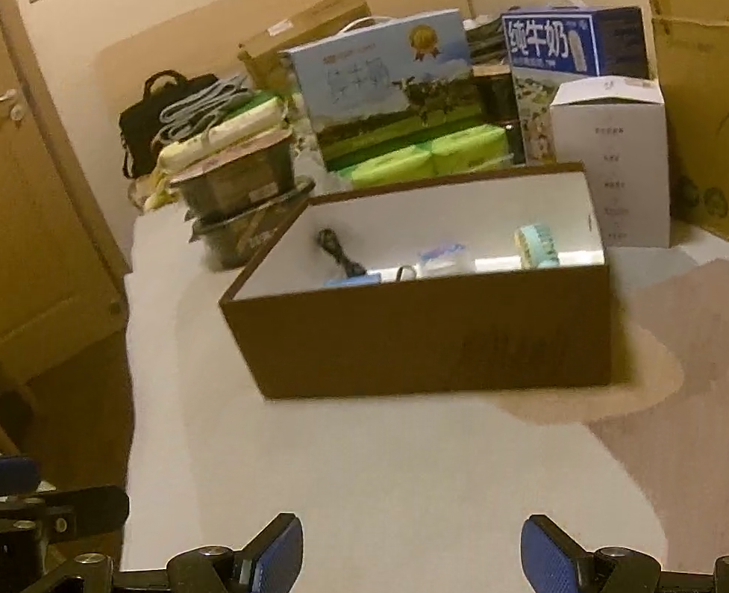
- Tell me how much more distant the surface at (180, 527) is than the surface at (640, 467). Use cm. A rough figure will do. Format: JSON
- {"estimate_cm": 8}
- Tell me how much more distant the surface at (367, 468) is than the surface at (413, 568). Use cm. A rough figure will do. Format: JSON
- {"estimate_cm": 9}
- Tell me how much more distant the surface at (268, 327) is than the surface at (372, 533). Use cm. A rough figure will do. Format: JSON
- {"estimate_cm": 12}
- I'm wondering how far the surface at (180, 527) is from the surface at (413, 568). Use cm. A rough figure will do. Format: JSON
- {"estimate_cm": 22}
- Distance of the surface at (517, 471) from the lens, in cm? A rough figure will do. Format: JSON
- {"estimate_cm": 40}
